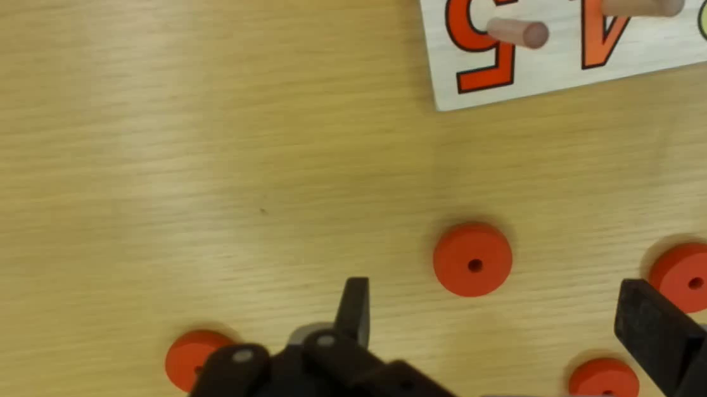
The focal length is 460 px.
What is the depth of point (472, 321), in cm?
24.3
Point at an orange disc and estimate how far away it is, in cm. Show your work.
Pixel: (471, 252)
Edges: (433, 259), (512, 259)
Span in pixels = 512 - 433 = 79 px
Actual span ≈ 3.6 cm
Distance from the camera = focal length · actual span / span in pixels = 460 · 3.6 / 79 = 21.0 cm
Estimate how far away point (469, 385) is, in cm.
26.3
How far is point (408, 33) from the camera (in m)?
0.179
